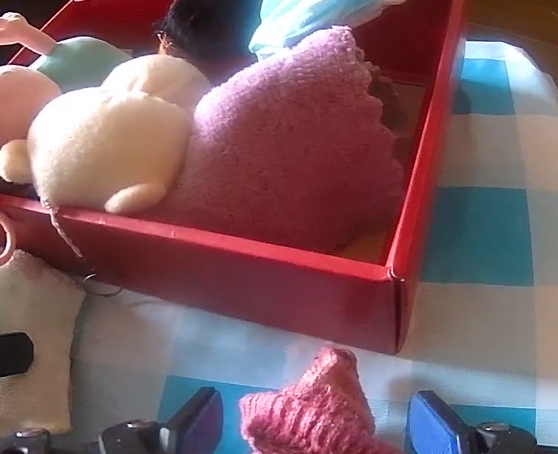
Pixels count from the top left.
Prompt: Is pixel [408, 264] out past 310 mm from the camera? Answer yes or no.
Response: No

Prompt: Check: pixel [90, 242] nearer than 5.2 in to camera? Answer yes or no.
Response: No

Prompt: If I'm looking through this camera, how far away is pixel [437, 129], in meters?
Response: 0.182

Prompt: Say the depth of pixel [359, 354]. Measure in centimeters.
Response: 20.8

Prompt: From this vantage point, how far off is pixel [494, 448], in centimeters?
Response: 7.7

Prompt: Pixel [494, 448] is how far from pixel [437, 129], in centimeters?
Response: 13.1

